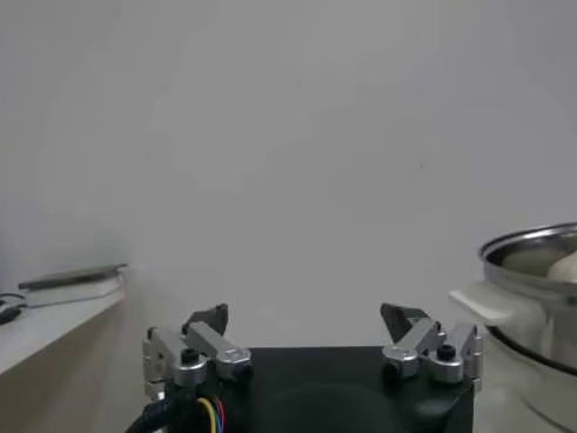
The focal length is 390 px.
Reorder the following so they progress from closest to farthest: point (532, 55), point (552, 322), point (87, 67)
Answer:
1. point (552, 322)
2. point (532, 55)
3. point (87, 67)

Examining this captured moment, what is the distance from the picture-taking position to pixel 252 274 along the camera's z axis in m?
0.661

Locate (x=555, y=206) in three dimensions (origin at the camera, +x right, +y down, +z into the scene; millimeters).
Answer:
(426, -16, 622)

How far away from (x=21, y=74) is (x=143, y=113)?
0.766 feet

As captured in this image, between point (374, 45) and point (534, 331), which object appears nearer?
point (534, 331)

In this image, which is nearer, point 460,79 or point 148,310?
point 460,79

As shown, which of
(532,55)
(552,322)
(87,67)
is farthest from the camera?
(87,67)

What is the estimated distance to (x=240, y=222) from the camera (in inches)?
25.83

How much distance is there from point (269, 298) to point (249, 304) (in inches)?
1.43

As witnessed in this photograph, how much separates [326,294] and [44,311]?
450 millimetres

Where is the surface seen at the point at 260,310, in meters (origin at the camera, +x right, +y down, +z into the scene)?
(-0.049, 0.161, 0.665)

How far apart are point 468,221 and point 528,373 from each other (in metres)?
0.348

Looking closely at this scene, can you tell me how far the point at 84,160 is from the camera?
669 millimetres

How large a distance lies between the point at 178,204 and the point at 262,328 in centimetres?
25.9

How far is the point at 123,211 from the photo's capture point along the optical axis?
669mm

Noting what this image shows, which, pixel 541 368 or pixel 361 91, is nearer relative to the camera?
pixel 541 368

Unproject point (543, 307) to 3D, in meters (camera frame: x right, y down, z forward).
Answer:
(0.197, 0.070, 0.299)

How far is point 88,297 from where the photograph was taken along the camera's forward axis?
0.613m

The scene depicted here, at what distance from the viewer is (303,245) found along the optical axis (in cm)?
65.2

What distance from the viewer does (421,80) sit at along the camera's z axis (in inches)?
24.49

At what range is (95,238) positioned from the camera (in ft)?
2.215

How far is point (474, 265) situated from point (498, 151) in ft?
0.613

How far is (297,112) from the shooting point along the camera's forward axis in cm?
63.9
